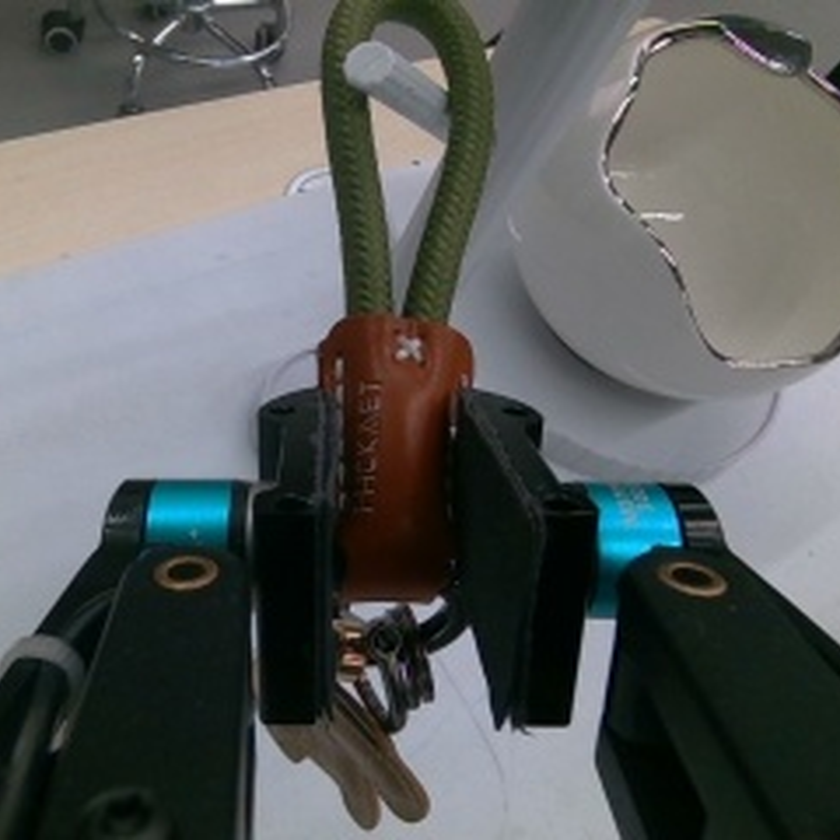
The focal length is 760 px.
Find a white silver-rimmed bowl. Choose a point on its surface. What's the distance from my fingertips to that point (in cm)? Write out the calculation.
Where the fingertips would meet: at (383, 470), depth ≈ 11.4 cm
White silver-rimmed bowl: at (712, 229), depth ≈ 30.8 cm
Forward = object depth − fingertip depth = 30.8 − 11.4 = 19.4 cm
Right of the fingertips ≈ 15.1 cm
Down from the fingertips ≈ -8.5 cm
Distance = √(forward² + right² + down²) = √(19.4² + 15.1² + (-8.5)²) = 26.0 cm
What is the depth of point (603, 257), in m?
0.241
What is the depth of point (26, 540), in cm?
22.4
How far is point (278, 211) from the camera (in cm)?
31.3
